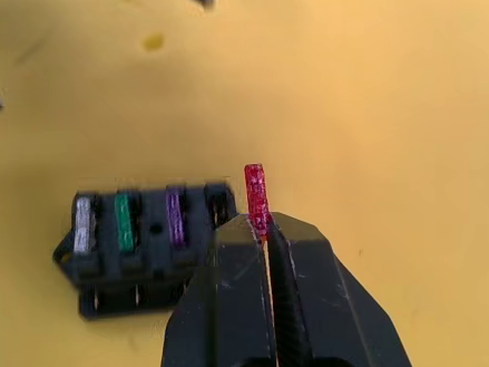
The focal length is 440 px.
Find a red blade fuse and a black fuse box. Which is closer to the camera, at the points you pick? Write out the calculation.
Red blade fuse: pixel (260, 216), depth ≈ 10.1 cm
Black fuse box: pixel (134, 248), depth ≈ 16.0 cm
Comparison: 10.1 < 16.0
Closer to the camera: red blade fuse
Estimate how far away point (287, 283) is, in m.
0.07
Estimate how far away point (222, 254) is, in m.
0.07
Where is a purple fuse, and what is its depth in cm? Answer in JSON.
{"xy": [175, 220], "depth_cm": 16.5}
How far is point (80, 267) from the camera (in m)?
0.15
